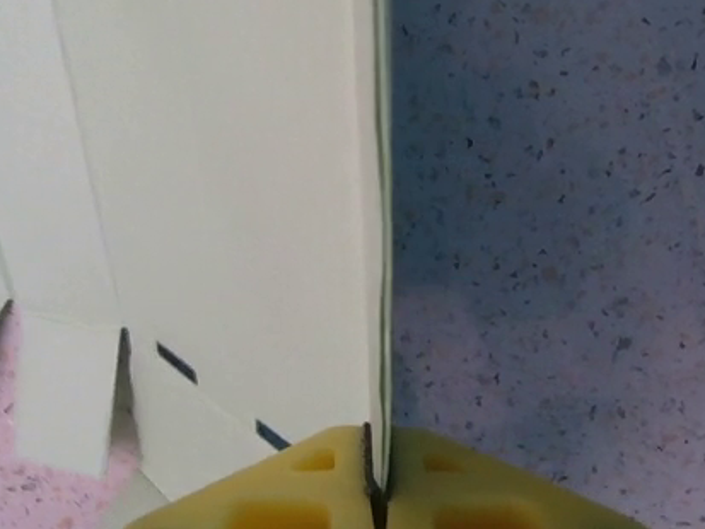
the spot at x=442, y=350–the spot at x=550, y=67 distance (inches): 3.2
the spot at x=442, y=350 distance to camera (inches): 7.3
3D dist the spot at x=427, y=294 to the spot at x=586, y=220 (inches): 1.8
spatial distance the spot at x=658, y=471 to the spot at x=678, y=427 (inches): 0.5
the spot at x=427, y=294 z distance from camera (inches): 7.2
